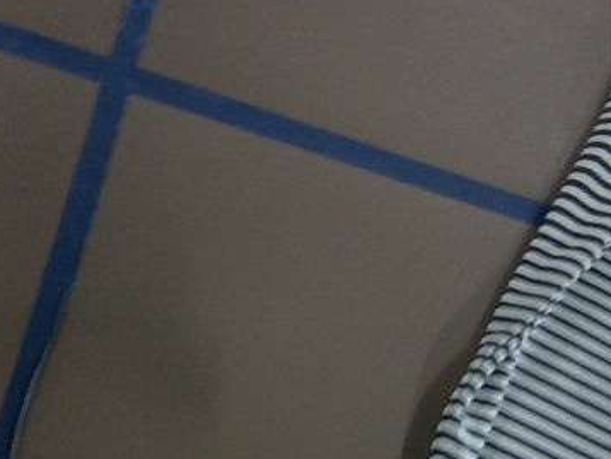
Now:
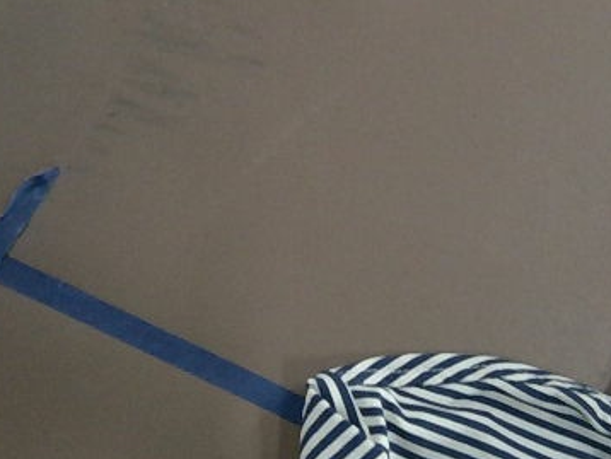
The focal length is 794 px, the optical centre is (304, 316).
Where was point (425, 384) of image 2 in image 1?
moved
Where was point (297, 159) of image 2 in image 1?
out of view
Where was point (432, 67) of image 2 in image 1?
out of view
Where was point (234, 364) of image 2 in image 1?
[373, 146]
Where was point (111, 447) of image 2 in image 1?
[282, 238]
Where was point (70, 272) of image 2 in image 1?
[202, 76]
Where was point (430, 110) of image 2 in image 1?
out of view
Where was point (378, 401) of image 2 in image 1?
moved
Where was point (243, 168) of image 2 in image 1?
out of view
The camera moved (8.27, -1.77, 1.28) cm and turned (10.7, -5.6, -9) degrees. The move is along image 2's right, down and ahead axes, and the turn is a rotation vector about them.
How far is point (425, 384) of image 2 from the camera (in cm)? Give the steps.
Same point in image 1: it moved, so can't triangulate
Depth ≈ 28.3 cm
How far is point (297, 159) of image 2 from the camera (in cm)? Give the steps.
Same point in image 1: out of view, so can't triangulate
Depth ≈ 30.7 cm
